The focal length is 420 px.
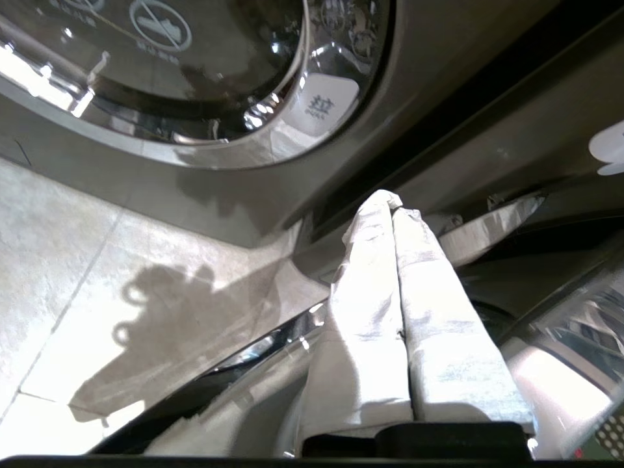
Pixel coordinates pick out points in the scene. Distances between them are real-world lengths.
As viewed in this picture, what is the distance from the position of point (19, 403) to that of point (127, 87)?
0.61 m

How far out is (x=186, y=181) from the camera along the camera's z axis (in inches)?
28.11

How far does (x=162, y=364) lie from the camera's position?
34.41 inches

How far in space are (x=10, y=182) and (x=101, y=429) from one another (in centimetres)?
50.1

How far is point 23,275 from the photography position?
2.756 feet

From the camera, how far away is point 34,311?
2.721 feet

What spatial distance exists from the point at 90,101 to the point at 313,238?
0.43 meters

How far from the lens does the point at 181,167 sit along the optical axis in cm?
65.9

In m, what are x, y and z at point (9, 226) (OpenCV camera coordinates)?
(-0.567, -0.014, 0.855)

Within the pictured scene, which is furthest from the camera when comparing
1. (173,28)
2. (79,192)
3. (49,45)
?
(79,192)

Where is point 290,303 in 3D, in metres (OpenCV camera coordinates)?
(-0.046, 0.164, 0.995)

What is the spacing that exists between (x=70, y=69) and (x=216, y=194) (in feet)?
0.92

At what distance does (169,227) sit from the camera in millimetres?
952

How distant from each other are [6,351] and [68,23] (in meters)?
0.62

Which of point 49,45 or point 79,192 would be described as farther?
point 79,192

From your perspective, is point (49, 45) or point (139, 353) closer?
point (49, 45)

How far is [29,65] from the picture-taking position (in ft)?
1.71

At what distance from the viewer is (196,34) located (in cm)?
41.1

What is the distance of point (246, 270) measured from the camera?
0.98 meters

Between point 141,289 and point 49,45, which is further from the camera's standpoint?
point 141,289

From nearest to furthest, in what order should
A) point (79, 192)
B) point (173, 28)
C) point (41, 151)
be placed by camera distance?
point (173, 28) < point (41, 151) < point (79, 192)

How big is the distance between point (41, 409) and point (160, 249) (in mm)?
350

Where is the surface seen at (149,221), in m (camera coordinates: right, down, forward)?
(-0.342, -0.025, 0.941)
